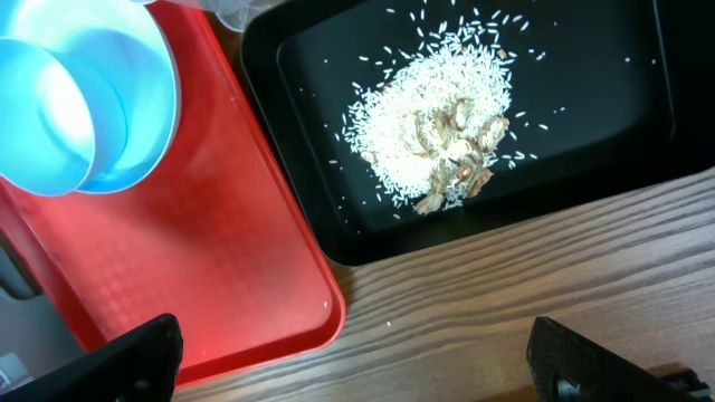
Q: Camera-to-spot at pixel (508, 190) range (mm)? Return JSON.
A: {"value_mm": 274}
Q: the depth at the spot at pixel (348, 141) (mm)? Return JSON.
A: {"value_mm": 285}
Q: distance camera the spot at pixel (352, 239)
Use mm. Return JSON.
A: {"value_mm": 306}
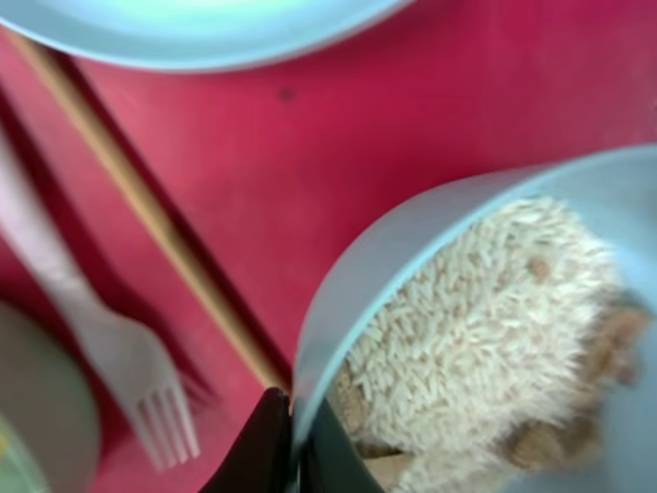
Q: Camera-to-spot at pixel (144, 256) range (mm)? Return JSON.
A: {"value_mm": 138}
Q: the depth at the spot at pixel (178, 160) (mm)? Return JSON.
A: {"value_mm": 129}
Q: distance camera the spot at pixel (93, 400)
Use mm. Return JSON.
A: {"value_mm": 148}
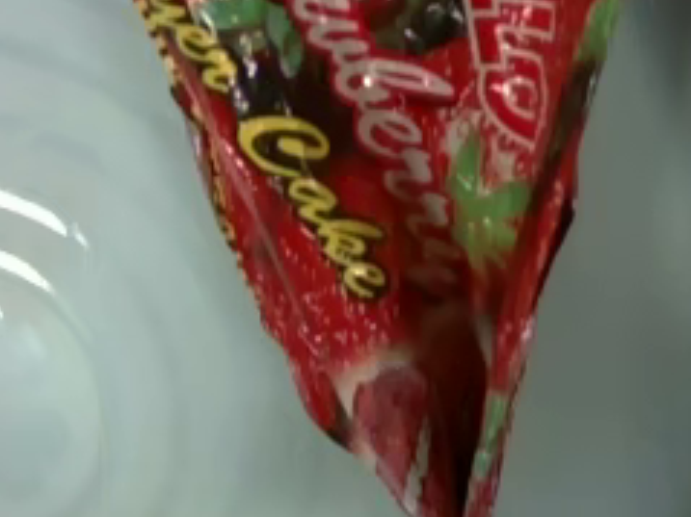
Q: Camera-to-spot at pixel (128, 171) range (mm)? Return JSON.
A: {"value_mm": 95}
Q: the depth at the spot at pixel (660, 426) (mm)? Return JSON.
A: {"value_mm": 90}
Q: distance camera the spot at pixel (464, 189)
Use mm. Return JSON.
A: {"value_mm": 72}
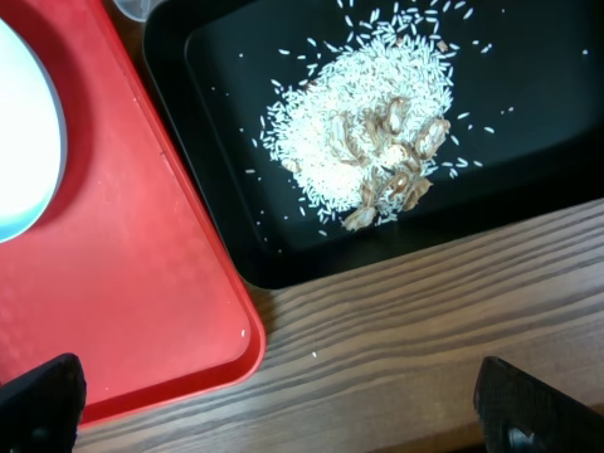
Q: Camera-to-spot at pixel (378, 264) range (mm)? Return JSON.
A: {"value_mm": 299}
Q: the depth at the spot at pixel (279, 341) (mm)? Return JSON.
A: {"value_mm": 327}
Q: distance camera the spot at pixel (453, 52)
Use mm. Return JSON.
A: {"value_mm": 250}
